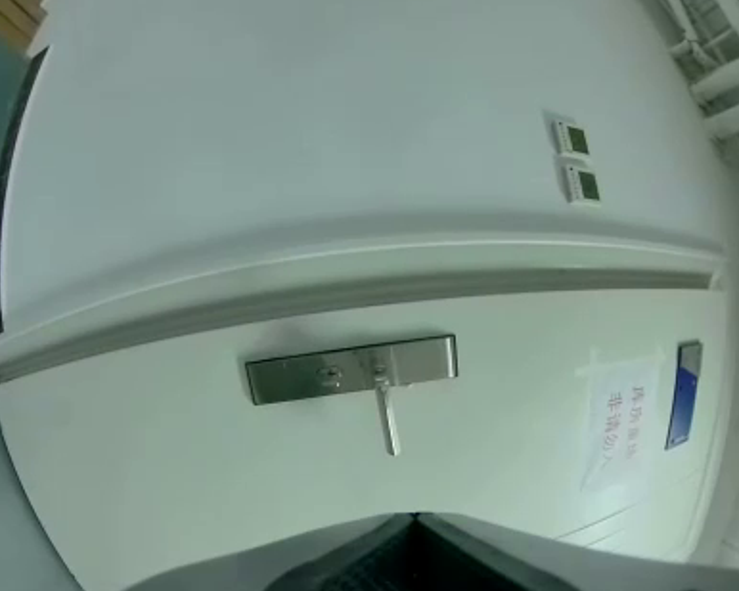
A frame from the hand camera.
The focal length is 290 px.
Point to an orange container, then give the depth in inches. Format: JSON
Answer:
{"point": null, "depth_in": null}
need distance the point at (184,551) to the point at (470,203)
Give it in inches. Format: JSON
Answer:
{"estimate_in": 36.9}
is the camera less than 10 inches away from the door at (177,473)
Format: JSON
Answer:
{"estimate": false}
